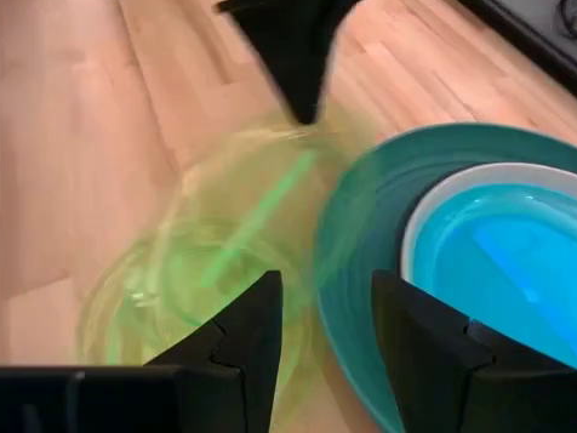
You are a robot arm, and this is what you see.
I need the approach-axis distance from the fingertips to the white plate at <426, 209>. about 15.8 cm
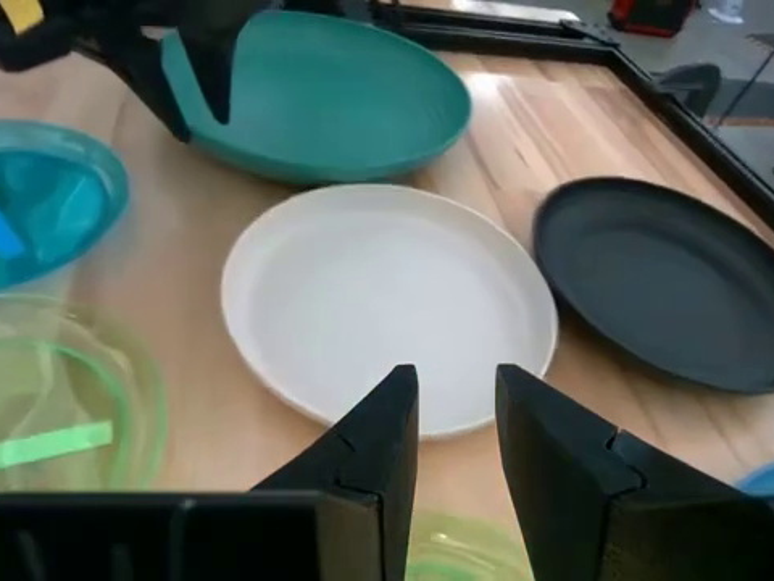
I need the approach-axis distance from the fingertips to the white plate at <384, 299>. about 19.7 cm
